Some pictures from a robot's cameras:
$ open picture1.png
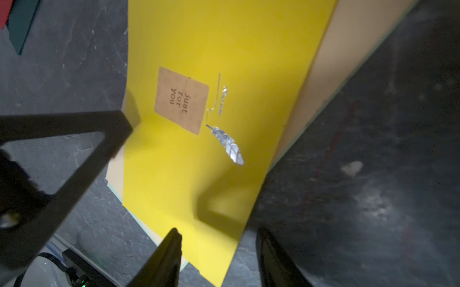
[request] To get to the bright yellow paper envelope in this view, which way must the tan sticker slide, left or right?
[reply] right
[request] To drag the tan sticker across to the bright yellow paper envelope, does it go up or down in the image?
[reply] up
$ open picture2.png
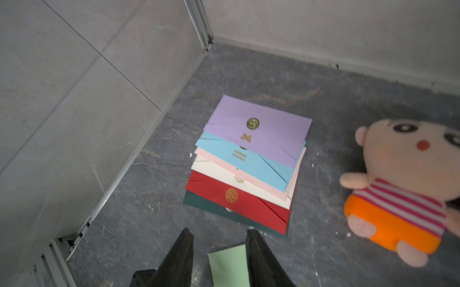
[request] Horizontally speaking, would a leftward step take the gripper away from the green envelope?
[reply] No
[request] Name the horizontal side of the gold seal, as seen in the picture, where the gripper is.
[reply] left
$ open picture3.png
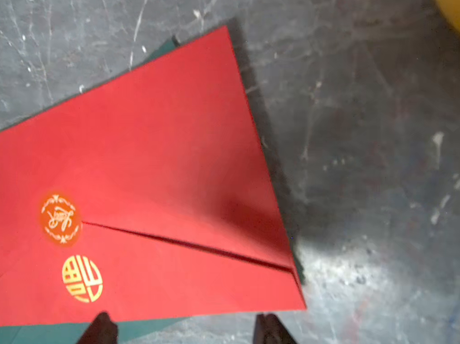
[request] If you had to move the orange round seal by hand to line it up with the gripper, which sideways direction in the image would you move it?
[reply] right
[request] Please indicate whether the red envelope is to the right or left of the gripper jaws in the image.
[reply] left
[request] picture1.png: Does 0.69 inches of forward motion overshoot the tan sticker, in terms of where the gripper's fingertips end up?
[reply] No
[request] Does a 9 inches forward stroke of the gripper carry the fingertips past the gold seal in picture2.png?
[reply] Yes
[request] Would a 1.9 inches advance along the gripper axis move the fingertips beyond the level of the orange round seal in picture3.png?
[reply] No
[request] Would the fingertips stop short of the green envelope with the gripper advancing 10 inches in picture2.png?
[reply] No
